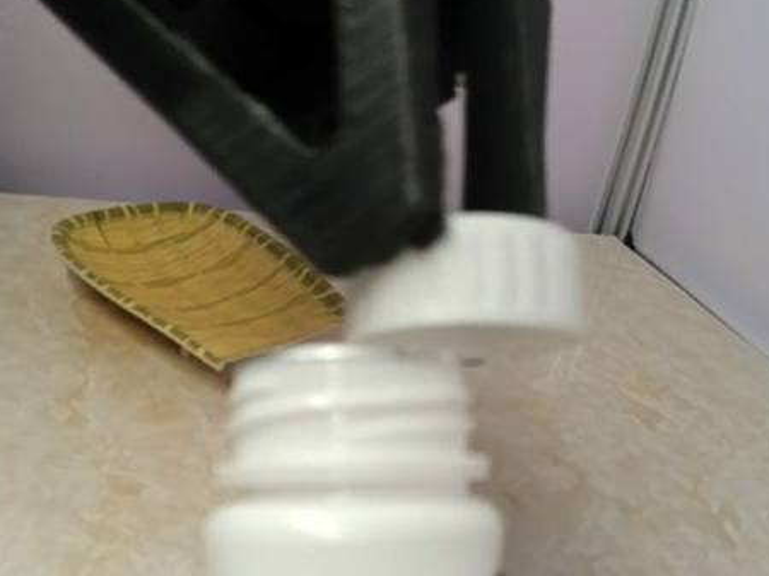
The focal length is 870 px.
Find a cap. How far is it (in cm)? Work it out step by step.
Pixel: (470, 277)
Endpoints: (366, 285), (581, 285)
Size in the image = 581 - 366 = 215 px
Real size ≈ 2.5 cm
Depth = focal length × real size / size in the image = 870 × 2.5 / 215 = 10.1 cm
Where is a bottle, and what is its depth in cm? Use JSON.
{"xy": [351, 487], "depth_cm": 7.8}
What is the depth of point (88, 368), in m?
0.526
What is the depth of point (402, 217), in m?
0.093
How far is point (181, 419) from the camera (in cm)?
49.8
